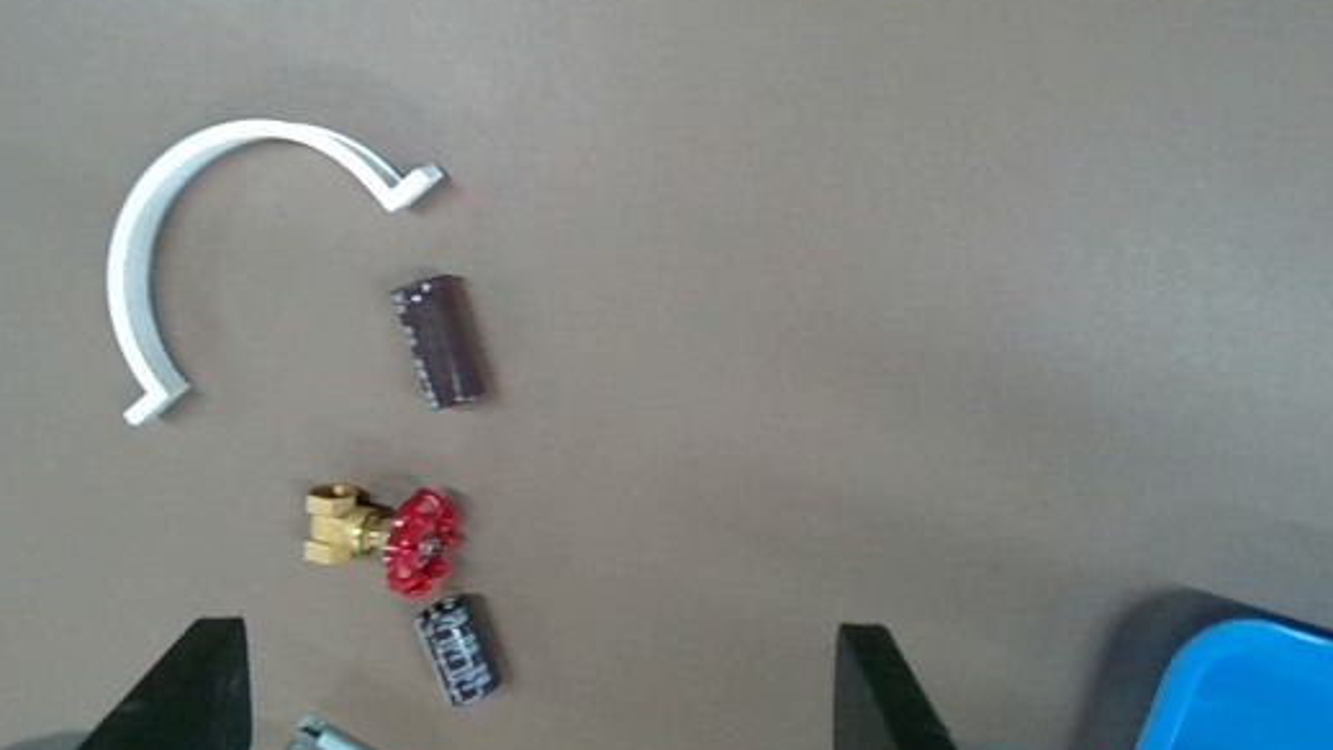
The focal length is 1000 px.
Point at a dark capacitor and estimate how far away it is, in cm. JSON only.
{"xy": [432, 309], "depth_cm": 47.6}
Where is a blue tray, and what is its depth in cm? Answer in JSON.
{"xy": [1277, 720], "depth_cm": 47.8}
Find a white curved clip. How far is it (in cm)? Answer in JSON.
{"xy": [142, 214], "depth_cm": 48.6}
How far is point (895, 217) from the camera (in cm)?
47.2
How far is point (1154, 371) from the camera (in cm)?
46.9
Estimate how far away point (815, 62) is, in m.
0.468
